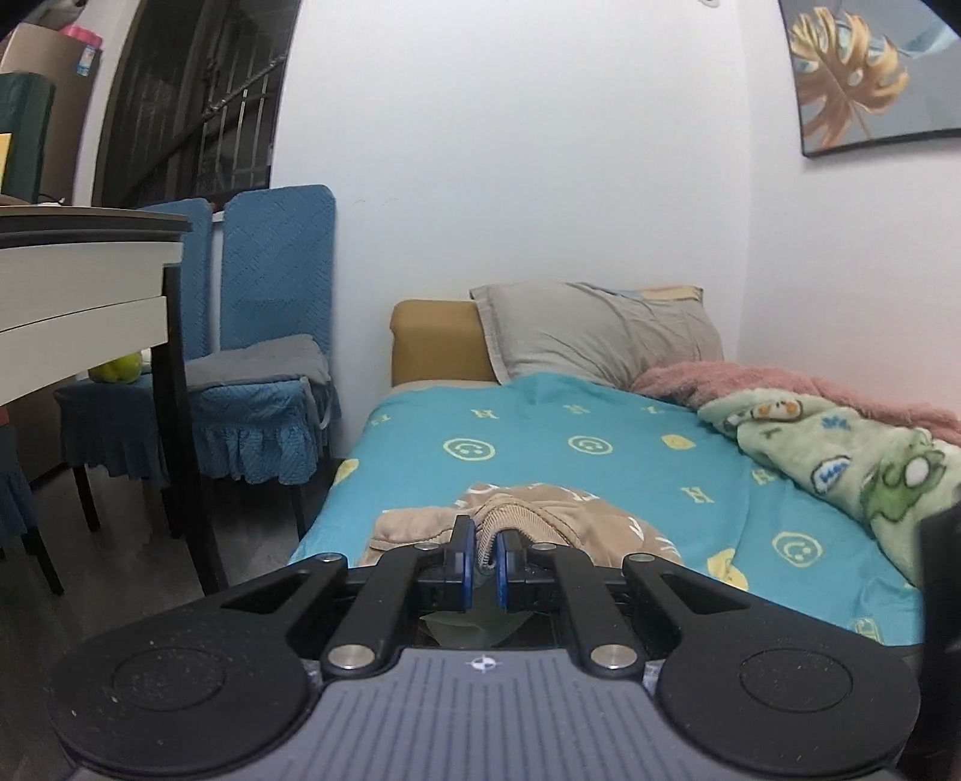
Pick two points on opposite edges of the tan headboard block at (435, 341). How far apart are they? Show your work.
Actual size ~ 23.0 cm
Endpoints: (393, 343), (484, 339)
Size in the image = sqrt((484 - 393)**2 + (343 - 339)**2) = 91 px
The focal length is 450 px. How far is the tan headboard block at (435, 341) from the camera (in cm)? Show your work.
Depth = focal length * actual size / size in the image = 450 * 23.0 / 91 = 113.7 cm
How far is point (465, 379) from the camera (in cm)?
110.0
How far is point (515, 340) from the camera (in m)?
1.041
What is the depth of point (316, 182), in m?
1.102
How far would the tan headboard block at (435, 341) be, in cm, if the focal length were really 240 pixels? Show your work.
Depth = focal length * actual size / size in the image = 240 * 23.0 / 91 = 60.7 cm
